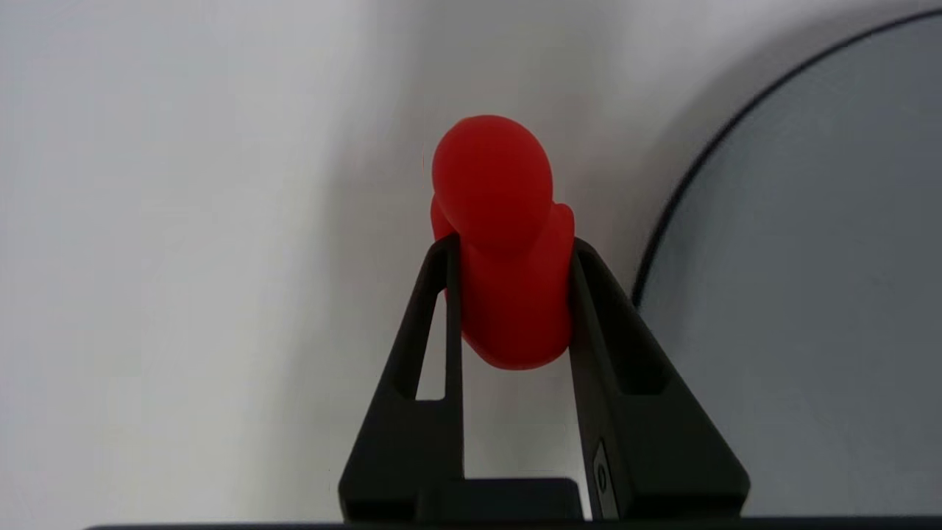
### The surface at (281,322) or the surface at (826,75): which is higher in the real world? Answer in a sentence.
It's the surface at (826,75).

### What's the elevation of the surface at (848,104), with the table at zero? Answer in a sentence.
Its height is 1.8 cm.

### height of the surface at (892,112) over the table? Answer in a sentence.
Its height is 1.5 cm.

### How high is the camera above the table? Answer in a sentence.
It's 16.1 cm up.

